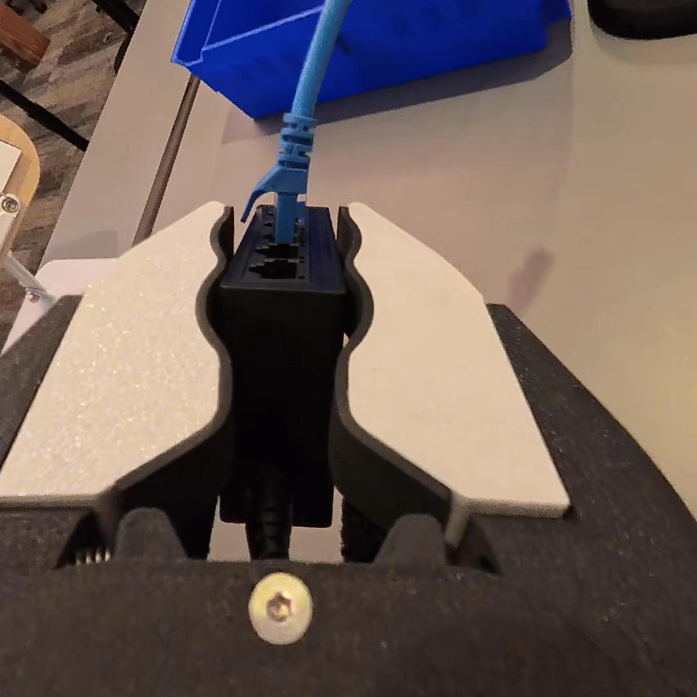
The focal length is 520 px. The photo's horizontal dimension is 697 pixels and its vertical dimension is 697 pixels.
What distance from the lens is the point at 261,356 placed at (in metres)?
0.099

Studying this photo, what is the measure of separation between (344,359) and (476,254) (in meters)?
0.276

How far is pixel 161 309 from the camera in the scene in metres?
0.088

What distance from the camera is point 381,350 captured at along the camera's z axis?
8.7 centimetres

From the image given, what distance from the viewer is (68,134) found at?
1.058m

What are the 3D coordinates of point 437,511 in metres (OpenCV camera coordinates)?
(0.010, 0.018, 0.071)

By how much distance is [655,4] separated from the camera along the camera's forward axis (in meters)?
0.307

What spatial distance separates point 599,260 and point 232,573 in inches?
11.94

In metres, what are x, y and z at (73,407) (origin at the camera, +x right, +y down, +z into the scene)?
(-0.039, 0.007, 0.072)

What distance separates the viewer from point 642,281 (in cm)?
29.7

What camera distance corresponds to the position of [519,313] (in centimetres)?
32.1

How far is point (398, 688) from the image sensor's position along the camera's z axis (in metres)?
0.052

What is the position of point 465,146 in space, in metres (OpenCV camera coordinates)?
(0.082, -0.148, 0.363)

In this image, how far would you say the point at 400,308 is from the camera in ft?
0.312

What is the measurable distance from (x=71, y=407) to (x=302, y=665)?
0.044 metres
